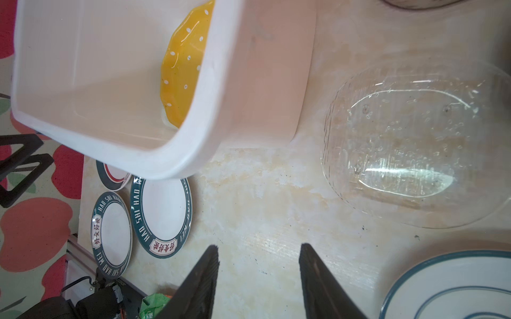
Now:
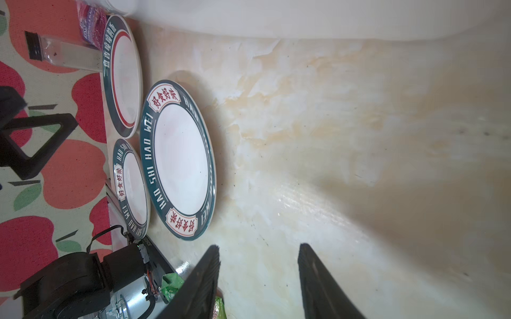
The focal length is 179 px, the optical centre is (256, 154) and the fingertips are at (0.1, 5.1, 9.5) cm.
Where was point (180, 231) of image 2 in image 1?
[162, 253]
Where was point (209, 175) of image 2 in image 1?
[187, 207]
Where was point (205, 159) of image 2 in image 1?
[184, 197]
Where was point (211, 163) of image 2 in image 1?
[189, 199]
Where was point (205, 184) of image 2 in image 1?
[183, 214]
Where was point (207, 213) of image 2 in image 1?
[185, 232]
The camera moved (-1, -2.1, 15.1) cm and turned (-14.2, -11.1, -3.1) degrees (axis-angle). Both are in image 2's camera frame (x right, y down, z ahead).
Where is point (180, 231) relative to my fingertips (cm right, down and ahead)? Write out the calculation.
Match in image 1: (162, 253)
Lens distortion: small, but non-square pixels can throw off triangulation
Depth ~ 23.2 cm
Right of the camera ~ -9.9 cm
Down from the camera ~ 9.3 cm
From the fingertips = (right, down, depth) - fingertips = (-9.9, 9.3, 23.2) - (0.1, 5.1, 9.5) = (-10.0, 4.2, 13.7) cm
Would closing now pinch that exact spot? no
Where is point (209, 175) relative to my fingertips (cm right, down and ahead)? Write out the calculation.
Match in image 1: (187, 207)
Lens distortion: small, but non-square pixels can throw off triangulation
Depth ~ 17.5 cm
Right of the camera ~ -4.6 cm
Down from the camera ~ 1.9 cm
From the fingertips = (right, down, depth) - fingertips = (-4.6, 1.9, 17.5) - (0.1, 5.1, 9.5) = (-4.7, -3.2, 8.0) cm
Would closing now pinch that exact spot? no
